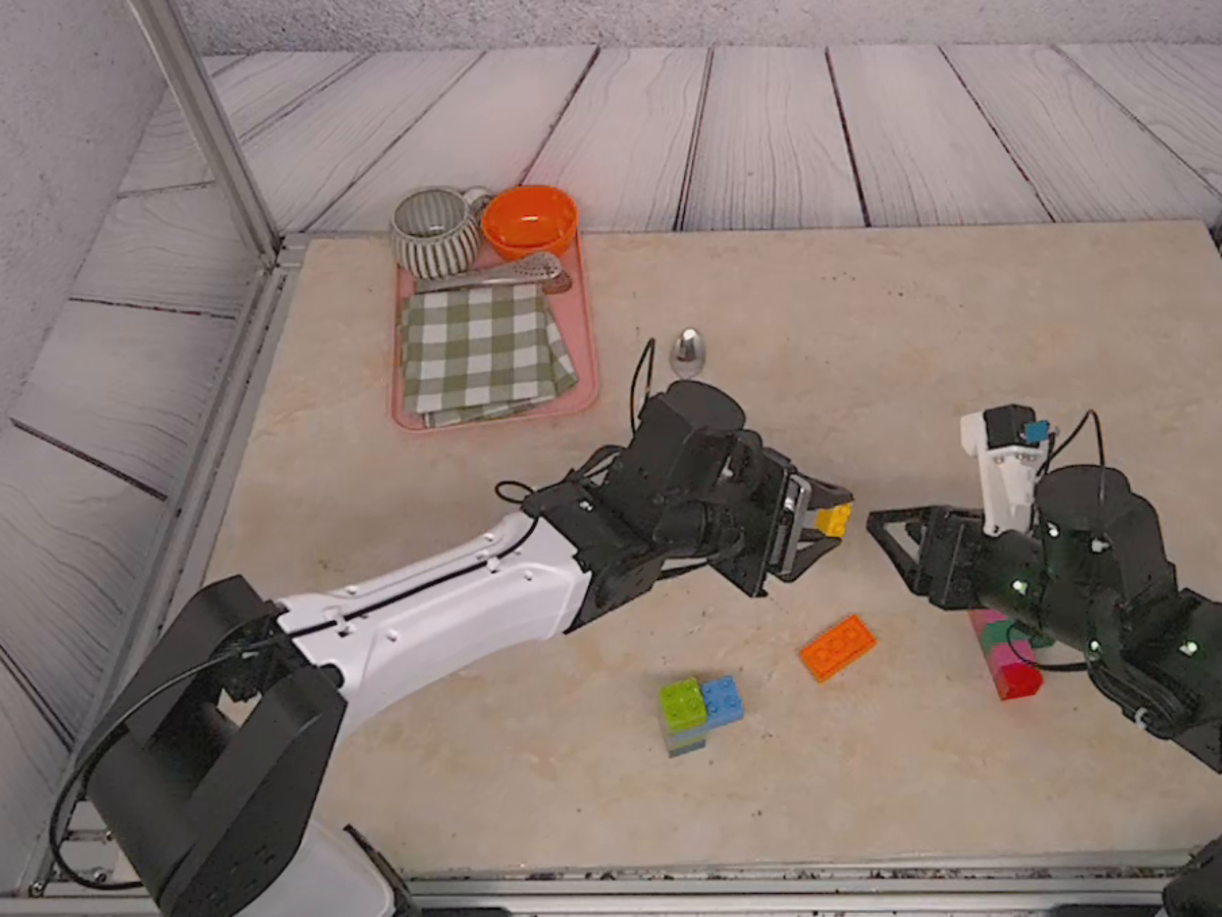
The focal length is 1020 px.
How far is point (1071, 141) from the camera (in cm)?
118.3
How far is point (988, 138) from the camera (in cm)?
117.2
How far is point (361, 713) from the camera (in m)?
0.481
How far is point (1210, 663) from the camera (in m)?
0.577
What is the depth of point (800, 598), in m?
0.940
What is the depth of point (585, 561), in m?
0.595
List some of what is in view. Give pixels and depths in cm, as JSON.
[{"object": "orange lego brick", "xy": [837, 649], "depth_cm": 90.2}, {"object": "blue long lego brick", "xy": [723, 697], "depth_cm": 82.5}, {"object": "lime lego brick", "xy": [681, 702], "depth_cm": 80.3}, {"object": "pink tray", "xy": [573, 309], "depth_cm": 115.7}, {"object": "green checkered cloth", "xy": [471, 352], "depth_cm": 111.8}, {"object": "orange bowl", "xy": [525, 223], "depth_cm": 120.6}]
